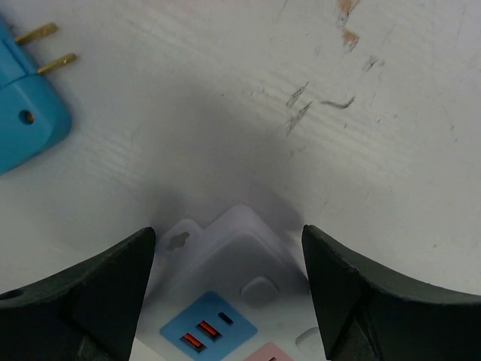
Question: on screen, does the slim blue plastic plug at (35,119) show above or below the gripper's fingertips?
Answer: Above.

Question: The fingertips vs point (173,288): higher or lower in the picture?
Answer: Higher.

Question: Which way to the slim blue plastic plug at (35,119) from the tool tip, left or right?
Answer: Left.

